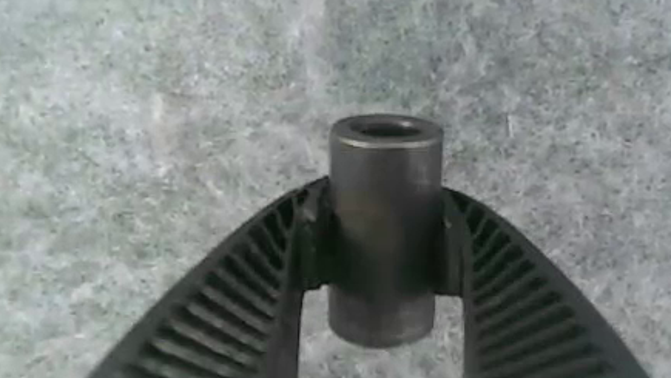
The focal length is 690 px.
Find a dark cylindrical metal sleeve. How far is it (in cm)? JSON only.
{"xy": [383, 172], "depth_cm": 11.6}
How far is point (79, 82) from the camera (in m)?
0.15
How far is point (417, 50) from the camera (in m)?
0.16
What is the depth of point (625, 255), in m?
0.16
